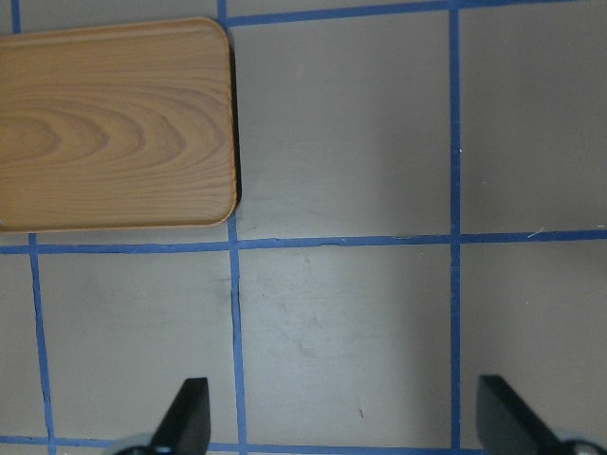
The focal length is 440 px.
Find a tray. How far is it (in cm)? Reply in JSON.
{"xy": [117, 135], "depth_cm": 49.2}
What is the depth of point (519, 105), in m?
0.447
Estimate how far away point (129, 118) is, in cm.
48.9
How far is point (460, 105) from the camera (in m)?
0.454
